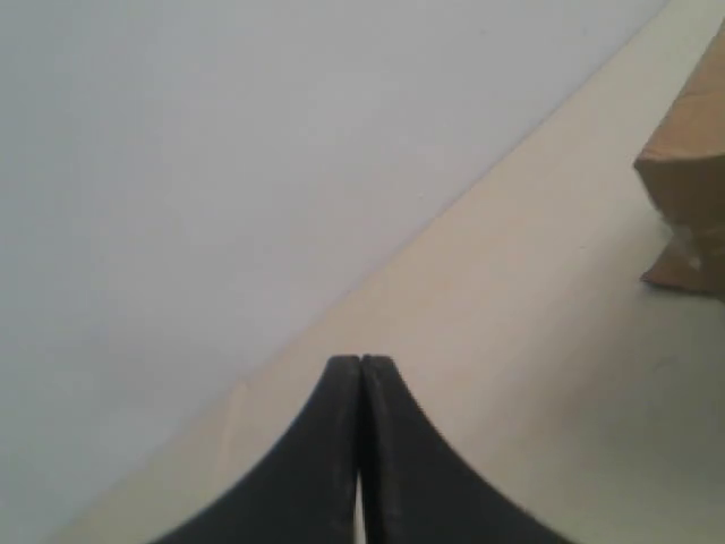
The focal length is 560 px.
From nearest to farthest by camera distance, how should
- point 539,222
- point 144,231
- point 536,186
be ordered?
point 539,222, point 536,186, point 144,231

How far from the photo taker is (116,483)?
2.663 ft

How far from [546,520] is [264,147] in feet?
1.515

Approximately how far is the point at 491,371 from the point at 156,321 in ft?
1.499

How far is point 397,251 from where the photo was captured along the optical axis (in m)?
0.707

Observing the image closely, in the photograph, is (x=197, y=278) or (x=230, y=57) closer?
(x=230, y=57)

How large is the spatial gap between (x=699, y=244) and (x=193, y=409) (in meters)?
0.672

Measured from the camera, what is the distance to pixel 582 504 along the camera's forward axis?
298 millimetres

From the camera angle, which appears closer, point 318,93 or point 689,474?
point 689,474

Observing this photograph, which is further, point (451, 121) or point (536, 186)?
point (451, 121)

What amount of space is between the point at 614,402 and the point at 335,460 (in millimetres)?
299

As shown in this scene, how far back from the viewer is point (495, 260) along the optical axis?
1.720ft

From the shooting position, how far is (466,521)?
0.206 feet

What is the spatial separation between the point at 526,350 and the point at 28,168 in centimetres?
53.7

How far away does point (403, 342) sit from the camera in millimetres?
545

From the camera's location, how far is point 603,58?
0.629 m

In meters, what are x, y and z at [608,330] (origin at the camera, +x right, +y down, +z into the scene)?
(0.163, 0.055, 0.368)

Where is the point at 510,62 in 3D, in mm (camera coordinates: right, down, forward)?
(166, -203, 620)

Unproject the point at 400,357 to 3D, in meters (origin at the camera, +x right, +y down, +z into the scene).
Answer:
(0.038, 0.105, 0.529)

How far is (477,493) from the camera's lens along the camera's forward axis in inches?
2.74

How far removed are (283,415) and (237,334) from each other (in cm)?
15.3

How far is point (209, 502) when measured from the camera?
0.620 meters

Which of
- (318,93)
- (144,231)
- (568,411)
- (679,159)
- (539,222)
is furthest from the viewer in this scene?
(144,231)
